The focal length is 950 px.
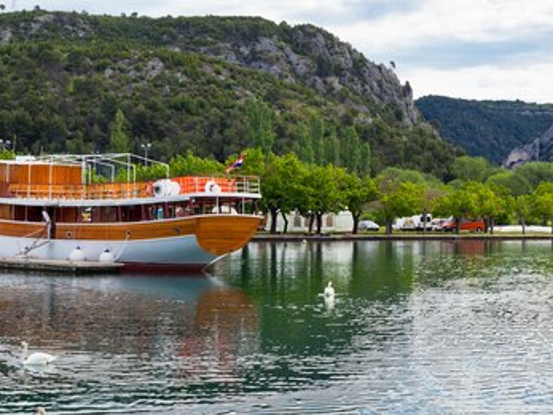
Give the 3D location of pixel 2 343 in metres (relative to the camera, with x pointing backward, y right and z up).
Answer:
(-41.21, -12.02, -5.98)

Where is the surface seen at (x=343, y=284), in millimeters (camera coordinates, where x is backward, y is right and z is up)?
(-69561, 4873, -5651)

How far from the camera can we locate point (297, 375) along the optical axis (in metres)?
35.6

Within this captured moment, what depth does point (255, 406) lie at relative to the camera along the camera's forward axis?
3078 cm

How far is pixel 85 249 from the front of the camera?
78.9 meters

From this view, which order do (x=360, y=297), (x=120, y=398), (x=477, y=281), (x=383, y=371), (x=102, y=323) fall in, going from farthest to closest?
1. (x=477, y=281)
2. (x=360, y=297)
3. (x=102, y=323)
4. (x=383, y=371)
5. (x=120, y=398)

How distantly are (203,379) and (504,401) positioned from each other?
10652 mm

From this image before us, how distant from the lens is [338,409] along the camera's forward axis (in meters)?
30.6

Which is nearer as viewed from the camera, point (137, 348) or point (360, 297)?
point (137, 348)

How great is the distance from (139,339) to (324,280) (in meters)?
32.1

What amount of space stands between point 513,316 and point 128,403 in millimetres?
29538

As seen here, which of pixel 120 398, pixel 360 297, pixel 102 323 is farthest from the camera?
pixel 360 297

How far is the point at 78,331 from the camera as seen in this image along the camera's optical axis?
45.0 metres

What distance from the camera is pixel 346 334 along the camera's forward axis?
151ft

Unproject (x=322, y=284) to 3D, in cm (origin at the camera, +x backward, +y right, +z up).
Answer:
(-6988, 338, -568)

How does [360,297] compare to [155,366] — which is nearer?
[155,366]

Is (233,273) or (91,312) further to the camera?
(233,273)

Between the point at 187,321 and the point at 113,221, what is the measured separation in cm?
3030

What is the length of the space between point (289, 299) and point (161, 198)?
1754 cm

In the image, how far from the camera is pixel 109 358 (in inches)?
1501

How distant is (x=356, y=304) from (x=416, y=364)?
19.6 metres

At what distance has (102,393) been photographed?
32.0 m

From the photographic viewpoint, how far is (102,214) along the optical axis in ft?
257
